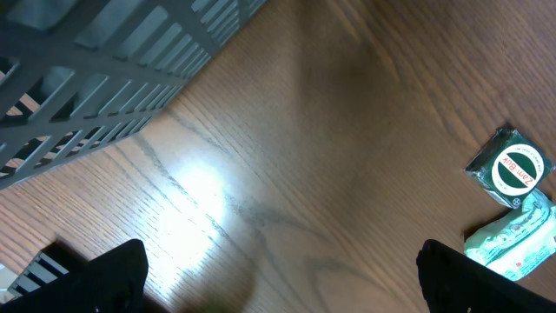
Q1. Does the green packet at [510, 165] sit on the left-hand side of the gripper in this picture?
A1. no

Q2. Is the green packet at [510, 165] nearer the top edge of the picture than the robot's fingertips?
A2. yes

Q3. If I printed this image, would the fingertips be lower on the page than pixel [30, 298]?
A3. no

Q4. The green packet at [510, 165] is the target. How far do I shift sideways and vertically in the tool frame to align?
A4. right: 24.5 centimetres / down: 6.7 centimetres

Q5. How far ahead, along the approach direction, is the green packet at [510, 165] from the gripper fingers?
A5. about 19.3 centimetres

